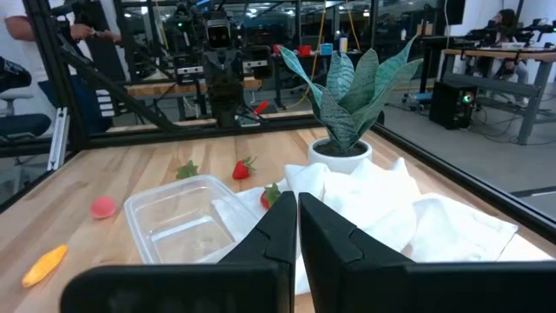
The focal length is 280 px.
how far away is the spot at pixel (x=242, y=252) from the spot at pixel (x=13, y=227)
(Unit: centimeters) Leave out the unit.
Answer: 50.9
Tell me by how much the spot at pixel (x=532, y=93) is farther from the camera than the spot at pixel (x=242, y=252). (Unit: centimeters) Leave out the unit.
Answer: 252.8
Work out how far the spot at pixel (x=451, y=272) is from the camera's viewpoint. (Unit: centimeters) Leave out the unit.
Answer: 3.5
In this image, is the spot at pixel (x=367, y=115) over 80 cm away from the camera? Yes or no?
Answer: No
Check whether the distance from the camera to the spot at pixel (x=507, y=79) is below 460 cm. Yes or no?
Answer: Yes
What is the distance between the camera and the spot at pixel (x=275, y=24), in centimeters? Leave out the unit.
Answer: 390.1
